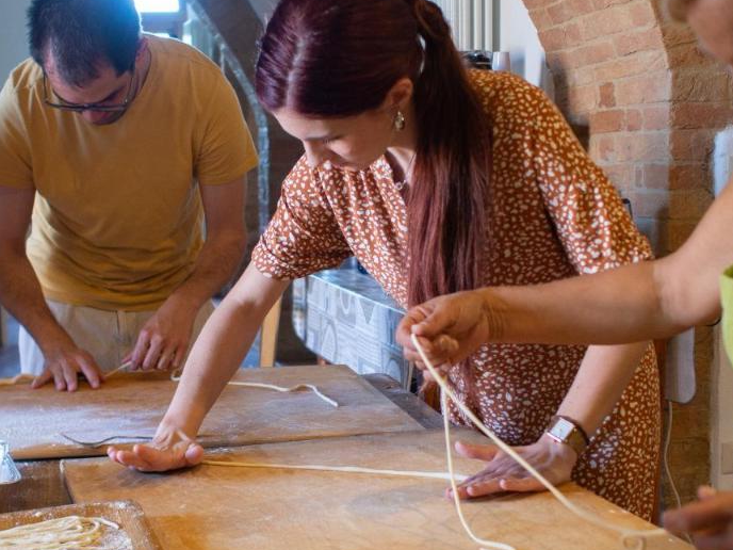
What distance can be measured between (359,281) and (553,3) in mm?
1369

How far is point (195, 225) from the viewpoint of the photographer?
3.01 m

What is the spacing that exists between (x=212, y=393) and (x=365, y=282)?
8.50 ft

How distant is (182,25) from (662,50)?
8.15 meters

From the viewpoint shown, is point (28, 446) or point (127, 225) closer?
point (28, 446)

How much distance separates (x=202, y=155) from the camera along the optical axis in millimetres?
2839

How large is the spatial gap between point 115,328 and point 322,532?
144 cm

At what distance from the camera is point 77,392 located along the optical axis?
2.49m

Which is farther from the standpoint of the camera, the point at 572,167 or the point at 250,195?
the point at 250,195

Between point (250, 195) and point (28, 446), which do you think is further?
point (250, 195)

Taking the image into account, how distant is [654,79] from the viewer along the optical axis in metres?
3.54

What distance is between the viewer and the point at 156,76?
9.06 ft

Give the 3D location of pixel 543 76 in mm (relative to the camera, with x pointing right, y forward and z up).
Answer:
(615, 4134, 689)

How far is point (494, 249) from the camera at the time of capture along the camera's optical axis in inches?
74.4

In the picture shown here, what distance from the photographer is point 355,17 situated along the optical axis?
167 centimetres

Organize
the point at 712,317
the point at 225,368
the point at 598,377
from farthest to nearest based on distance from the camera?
1. the point at 225,368
2. the point at 598,377
3. the point at 712,317

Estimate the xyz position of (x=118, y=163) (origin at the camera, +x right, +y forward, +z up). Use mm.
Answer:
(-574, 2740, 258)

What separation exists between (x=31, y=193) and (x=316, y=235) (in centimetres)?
96

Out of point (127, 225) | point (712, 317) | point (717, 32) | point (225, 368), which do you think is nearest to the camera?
point (717, 32)

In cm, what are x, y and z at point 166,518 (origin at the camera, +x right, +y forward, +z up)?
(-28, 164, -34)

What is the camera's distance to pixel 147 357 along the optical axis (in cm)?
262

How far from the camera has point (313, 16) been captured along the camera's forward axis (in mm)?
1654

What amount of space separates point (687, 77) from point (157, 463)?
7.29ft
